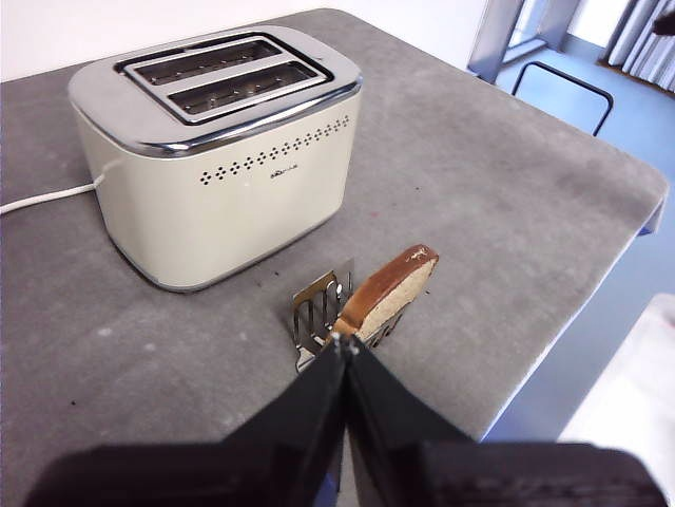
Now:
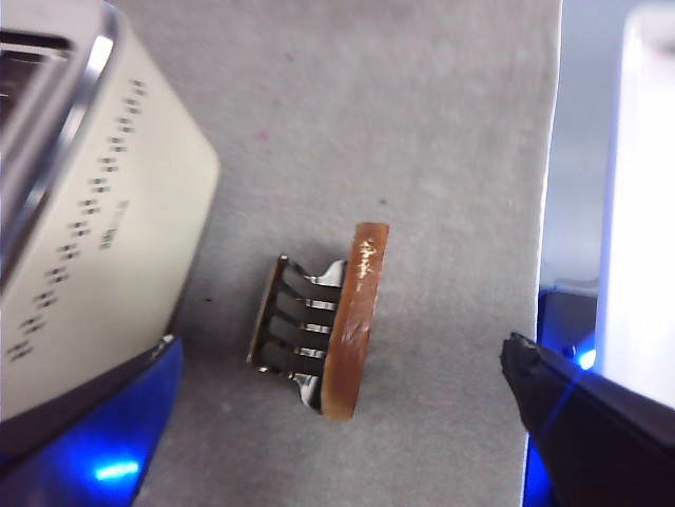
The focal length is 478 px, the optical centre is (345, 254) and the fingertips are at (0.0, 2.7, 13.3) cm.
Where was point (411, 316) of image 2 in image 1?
[403, 365]
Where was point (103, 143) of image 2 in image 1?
[314, 126]
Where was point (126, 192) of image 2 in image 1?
[300, 161]
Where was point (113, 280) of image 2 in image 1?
[258, 198]
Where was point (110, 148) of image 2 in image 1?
[314, 132]
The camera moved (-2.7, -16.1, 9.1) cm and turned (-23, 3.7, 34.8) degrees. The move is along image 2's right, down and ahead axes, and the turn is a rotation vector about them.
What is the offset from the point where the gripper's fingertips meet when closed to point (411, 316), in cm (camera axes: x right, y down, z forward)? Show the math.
Match in image 1: (403, 365)
Lens distortion: small
With the camera's turn undone = (403, 365) rotated by (23, -3.7, -34.8) degrees = (369, 138)
Disparity in y = 138 - 316 = -178 px
Pixels from centre = 138 - 254 = -116 px
Depth = (focal length * move down - pixels from centre * move ahead) / disparity = (478 * (-16.1) - (-116) * 9.1) / (-178) = (-7695.8 - (-1055.6)) / (-178) = -6640.2 / (-178) = 37.3 cm
Right of the camera = (x - centre x) * depth / focal length = (411 - 345) * 37.3 / 478 = 5.2 cm
Down from the camera = (y - centre y) * depth / focal length = (316 - 254) * 37.3 / 478 = 4.8 cm
Offset = (right, down, depth) - fingertips = (5.2, 4.8, 37.3) - (0.0, 2.7, 13.3) = (5.2, 2.1, 24.0) cm
Between the fingers? no
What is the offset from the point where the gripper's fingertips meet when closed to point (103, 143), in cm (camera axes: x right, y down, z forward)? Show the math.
Match in image 1: (314, 126)
Lens distortion: small
With the camera's turn undone = (314, 126) rotated by (23, -3.7, -34.8) degrees = (127, -43)
Disparity in y = -43 - 143 = -186 px
Pixels from centre = -43 - 254 = -297 px
Depth = (focal length * move down - pixels from centre * move ahead) / disparity = (478 * (-16.1) - (-297) * 9.1) / (-186) = (-7695.8 - (-2702.7)) / (-186) = -4993.1 / (-186) = 26.8 cm
Right of the camera = (x - centre x) * depth / focal length = (103 - 345) * 26.8 / 478 = -13.6 cm
Down from the camera = (y - centre y) * depth / focal length = (143 - 254) * 26.8 / 478 = -6.2 cm
Offset = (right, down, depth) - fingertips = (-13.6, -6.2, 26.8) - (0.0, 2.7, 13.3) = (-13.6, -8.9, 13.5) cm
Between the fingers? no
